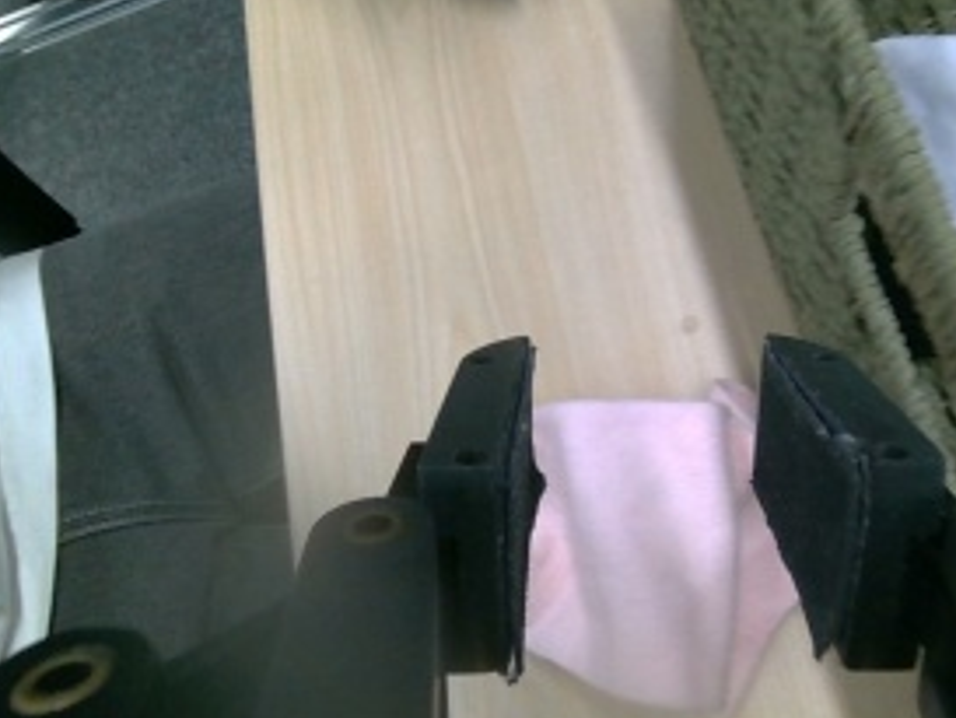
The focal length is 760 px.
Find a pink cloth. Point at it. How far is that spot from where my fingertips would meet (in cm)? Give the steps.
Where the fingertips would meet: pixel (640, 397), depth: about 11.2 cm
Pink cloth: pixel (660, 586), depth: about 21.7 cm
Ahead = object depth - fingertip depth = 21.7 - 11.2 = 10.5 cm
Right of the fingertips: about 1.4 cm
Down from the fingertips: about 6.0 cm
Total distance = sqrt(ahead^2 + right^2 + down^2) = sqrt(10.5^2 + 1.4^2 + 6.0^2) = 12.2 cm
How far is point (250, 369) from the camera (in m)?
0.381
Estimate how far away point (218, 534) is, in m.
0.373
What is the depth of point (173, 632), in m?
0.334
